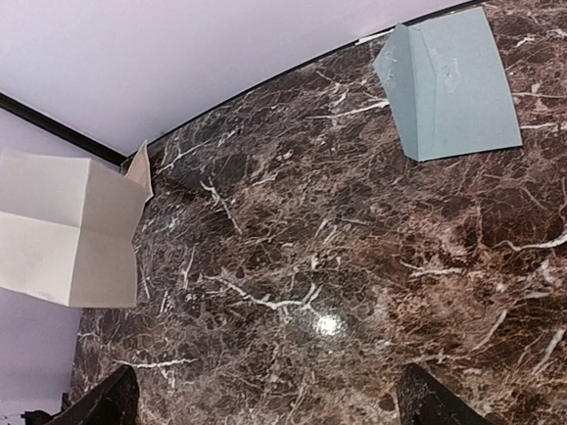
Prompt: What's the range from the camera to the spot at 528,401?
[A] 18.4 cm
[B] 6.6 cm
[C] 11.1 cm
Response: A

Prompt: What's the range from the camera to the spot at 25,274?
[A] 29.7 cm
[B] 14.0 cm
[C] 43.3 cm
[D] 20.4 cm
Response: A

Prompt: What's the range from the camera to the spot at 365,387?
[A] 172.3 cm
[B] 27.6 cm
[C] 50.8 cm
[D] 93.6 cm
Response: B

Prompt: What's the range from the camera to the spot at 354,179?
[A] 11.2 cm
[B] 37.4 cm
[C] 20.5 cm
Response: B

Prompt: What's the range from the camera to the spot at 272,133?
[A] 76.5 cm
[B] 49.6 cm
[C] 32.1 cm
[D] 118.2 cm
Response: B

